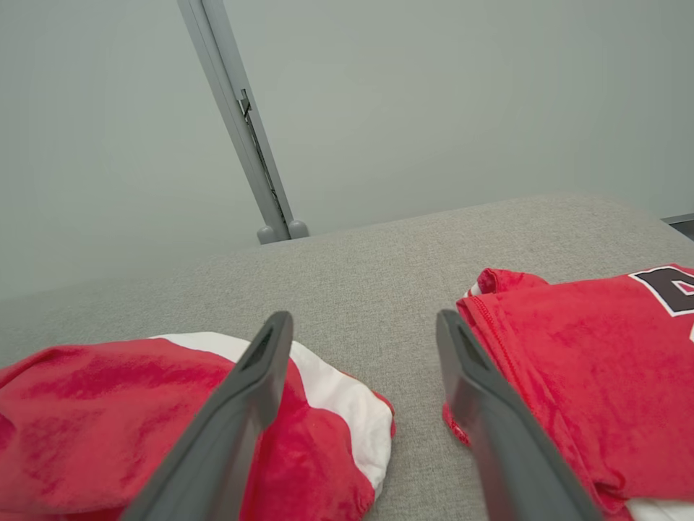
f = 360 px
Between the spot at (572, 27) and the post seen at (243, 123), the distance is 586 millimeters.
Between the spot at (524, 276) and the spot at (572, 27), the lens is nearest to the spot at (524, 276).
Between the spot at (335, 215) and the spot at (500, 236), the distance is 451 millimeters.
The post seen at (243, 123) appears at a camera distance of 679 millimeters.
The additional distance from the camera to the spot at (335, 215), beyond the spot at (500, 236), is 406 millimeters.
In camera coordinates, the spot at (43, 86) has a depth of 636 millimeters.
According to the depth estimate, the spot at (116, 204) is 754 millimeters from the camera.
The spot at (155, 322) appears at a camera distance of 343 millimeters.
